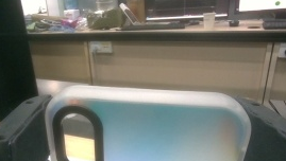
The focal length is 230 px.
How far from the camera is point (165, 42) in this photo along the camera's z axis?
1.599m

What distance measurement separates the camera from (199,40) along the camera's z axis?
1418mm

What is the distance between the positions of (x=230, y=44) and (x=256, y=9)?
1.570 feet

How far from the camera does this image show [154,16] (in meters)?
1.909

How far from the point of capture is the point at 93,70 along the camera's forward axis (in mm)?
1803

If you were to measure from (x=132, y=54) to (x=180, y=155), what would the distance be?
161.7 centimetres

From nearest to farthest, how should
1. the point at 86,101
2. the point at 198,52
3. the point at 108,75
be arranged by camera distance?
the point at 86,101, the point at 198,52, the point at 108,75

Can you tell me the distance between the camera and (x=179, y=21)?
1.875 m

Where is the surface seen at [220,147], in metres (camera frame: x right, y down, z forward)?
(0.026, 0.023, 0.079)

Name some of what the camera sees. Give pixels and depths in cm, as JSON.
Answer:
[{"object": "frosted translucent phone case", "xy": [147, 156], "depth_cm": 8.0}]

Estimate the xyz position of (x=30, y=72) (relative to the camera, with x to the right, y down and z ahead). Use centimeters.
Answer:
(-70.9, -5.1, 138.6)

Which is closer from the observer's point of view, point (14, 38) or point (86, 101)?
point (86, 101)

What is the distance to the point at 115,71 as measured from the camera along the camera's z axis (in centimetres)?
176.3

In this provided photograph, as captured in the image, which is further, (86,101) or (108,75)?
(108,75)

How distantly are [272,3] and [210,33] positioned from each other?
0.651 m

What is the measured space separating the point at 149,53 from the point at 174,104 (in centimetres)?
159.0

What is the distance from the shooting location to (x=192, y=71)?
161.5 cm

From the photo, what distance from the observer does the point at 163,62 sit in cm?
165.5
